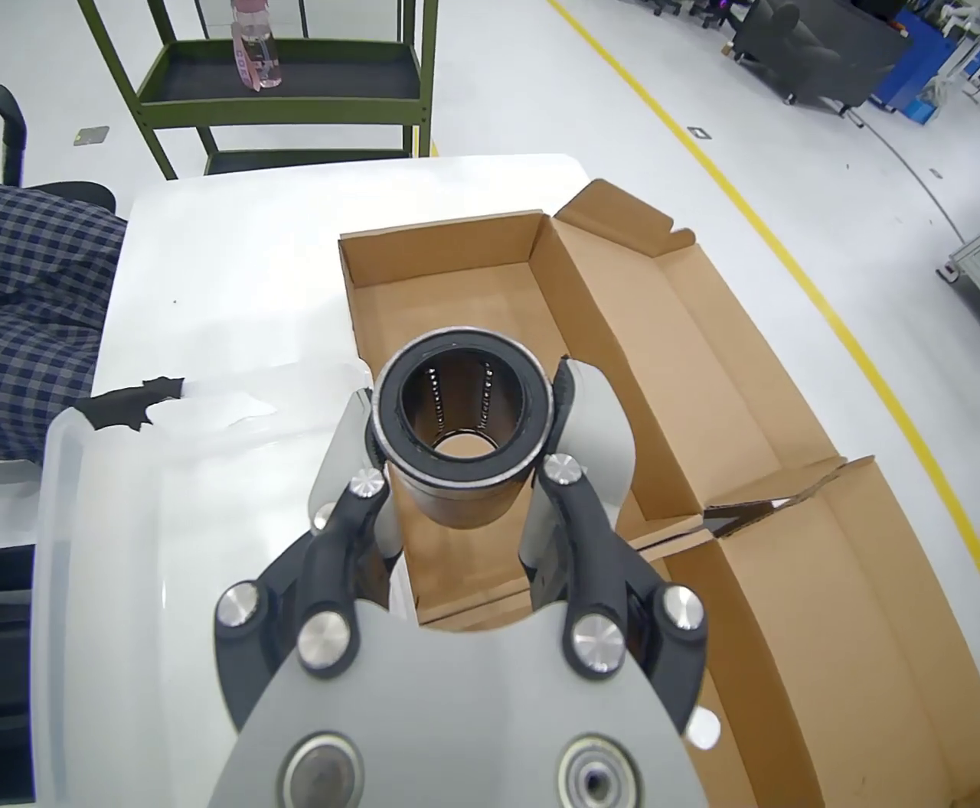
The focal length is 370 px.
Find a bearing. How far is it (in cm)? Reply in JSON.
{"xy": [459, 490], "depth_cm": 9.7}
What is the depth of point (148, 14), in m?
1.731
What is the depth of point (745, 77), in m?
2.244
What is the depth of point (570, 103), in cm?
173.9
